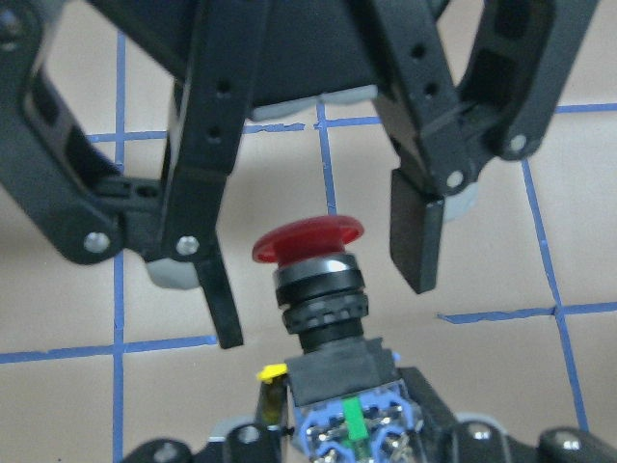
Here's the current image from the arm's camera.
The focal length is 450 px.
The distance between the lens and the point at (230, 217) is 50.4 centimetres.
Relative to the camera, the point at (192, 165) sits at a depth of 10.3 centimetres.
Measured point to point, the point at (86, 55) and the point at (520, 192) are 55.4 centimetres apart.
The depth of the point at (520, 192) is 52.9 centimetres.
